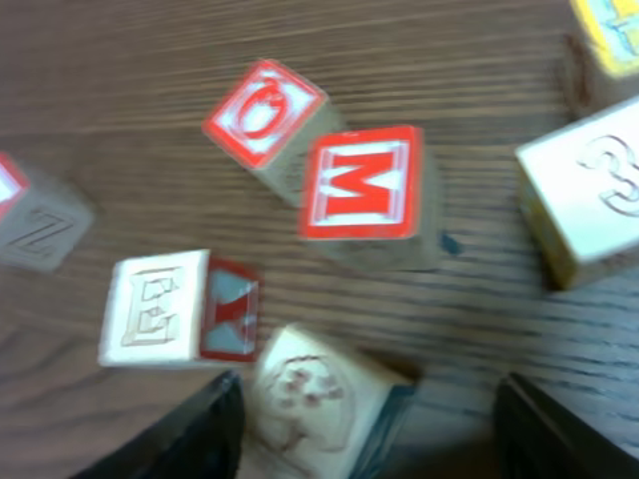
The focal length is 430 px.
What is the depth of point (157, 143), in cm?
18.1
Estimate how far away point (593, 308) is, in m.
0.110
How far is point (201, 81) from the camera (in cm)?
18.5
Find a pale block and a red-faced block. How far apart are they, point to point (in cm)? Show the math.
Pale block: pixel (183, 294), depth ≈ 11.5 cm
Red-faced block: pixel (274, 113), depth ≈ 12.5 cm
Offset across the image ≈ 5.6 cm
Depth offset = 12.5 - 11.5 = 1.0 cm
Total distance = sqrt(offset across the image^2 + depth offset^2) = sqrt(5.6^2 + 1.0^2) = 5.7 cm
